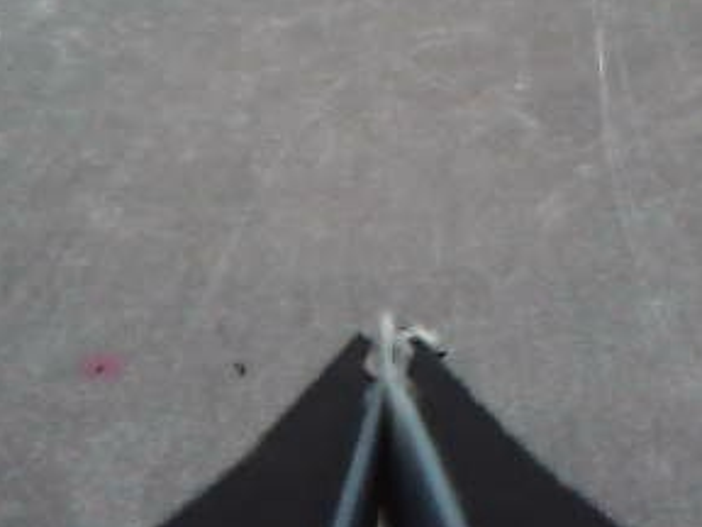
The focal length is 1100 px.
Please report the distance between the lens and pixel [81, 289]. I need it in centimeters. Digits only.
32.0
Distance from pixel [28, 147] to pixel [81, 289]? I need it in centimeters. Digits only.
8.0
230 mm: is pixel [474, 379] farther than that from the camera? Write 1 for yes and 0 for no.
1
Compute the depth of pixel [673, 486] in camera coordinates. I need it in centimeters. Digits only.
26.3
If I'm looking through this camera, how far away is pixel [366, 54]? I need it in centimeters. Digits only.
42.3
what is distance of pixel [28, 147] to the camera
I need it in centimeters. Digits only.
37.7
